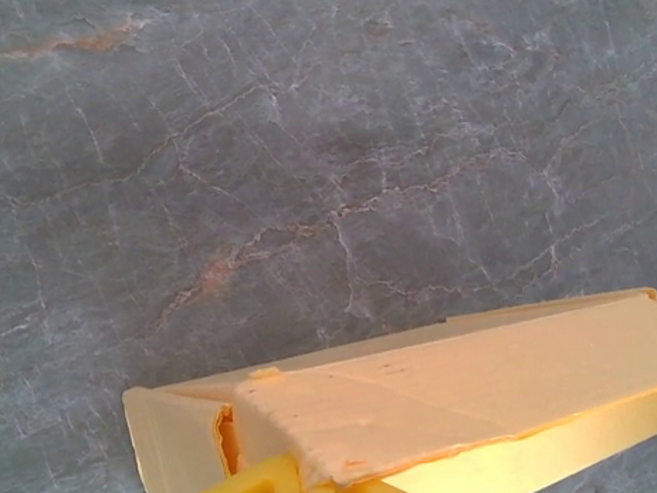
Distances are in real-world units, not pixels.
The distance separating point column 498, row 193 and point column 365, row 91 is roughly 9.2 cm.
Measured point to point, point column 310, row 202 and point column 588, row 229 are 18.6 cm apart.
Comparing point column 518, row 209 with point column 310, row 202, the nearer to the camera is point column 310, row 202.
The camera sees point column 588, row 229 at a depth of 33.9 cm.
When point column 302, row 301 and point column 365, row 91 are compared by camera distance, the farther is point column 365, row 91.
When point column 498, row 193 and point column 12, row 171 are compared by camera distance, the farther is point column 498, row 193.
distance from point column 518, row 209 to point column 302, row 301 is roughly 14.4 cm
